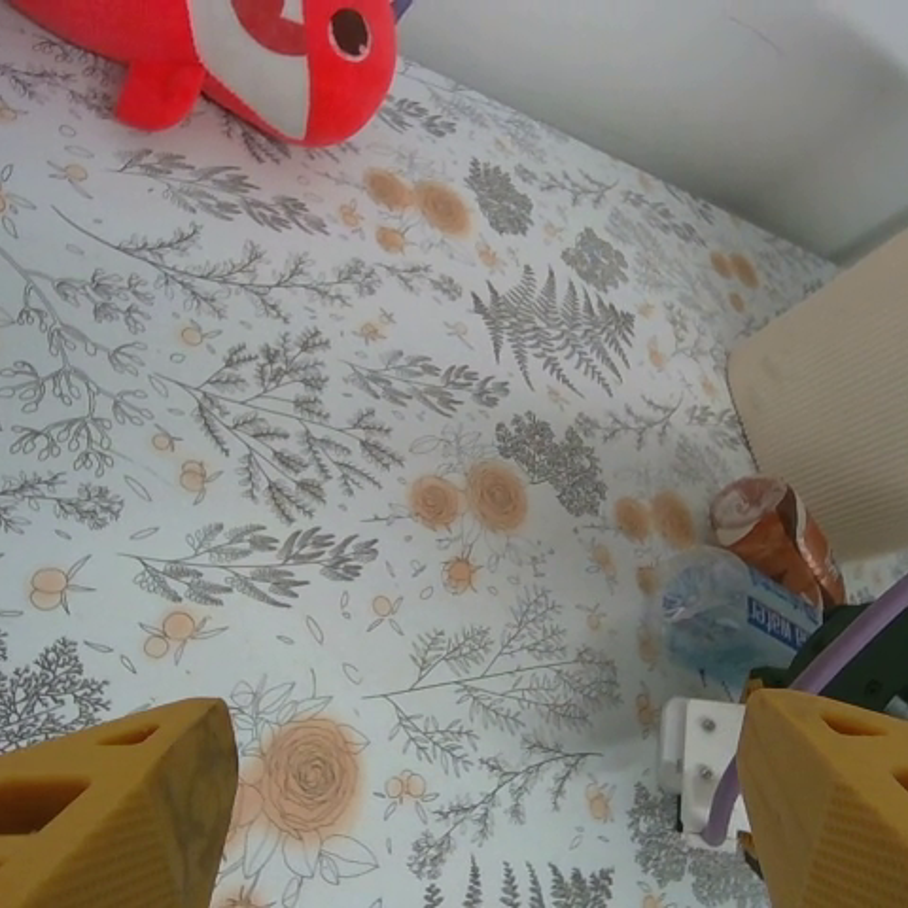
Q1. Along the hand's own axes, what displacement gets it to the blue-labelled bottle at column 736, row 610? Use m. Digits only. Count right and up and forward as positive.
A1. (0.14, -0.18, 0.26)

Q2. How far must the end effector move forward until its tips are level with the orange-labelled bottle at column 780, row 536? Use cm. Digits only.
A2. 33

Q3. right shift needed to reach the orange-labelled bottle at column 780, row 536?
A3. yes

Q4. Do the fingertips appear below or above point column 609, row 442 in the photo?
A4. below

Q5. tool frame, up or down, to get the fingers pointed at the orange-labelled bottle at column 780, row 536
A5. down

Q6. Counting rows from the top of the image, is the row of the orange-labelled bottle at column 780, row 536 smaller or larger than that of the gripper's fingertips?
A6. smaller

